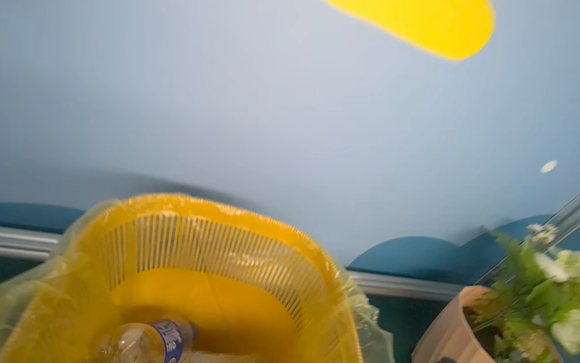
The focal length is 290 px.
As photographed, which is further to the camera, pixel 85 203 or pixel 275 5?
pixel 85 203

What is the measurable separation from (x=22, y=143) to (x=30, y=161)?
0.026 meters

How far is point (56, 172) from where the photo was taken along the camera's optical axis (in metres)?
0.386

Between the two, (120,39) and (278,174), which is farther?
(278,174)

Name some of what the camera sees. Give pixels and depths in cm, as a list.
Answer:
- blue-label bottle (157, 344): 27.7 cm

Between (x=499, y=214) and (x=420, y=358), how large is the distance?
1.020ft

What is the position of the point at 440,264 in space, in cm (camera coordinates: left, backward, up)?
(-34.4, -67.6, -18.1)

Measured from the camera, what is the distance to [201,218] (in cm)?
28.2

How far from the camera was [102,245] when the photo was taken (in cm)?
23.6

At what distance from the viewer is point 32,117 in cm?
33.9

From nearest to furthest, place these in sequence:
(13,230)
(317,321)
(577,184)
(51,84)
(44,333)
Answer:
1. (44,333)
2. (317,321)
3. (51,84)
4. (13,230)
5. (577,184)

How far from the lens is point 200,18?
1.015ft

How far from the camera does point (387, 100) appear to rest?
1.313 feet

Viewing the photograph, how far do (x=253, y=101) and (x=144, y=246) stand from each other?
202 millimetres

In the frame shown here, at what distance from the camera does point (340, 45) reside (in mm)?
347

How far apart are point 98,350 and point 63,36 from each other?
0.936ft

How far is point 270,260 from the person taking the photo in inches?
12.32

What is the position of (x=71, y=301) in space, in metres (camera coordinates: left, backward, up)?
(0.157, -0.198, -0.080)
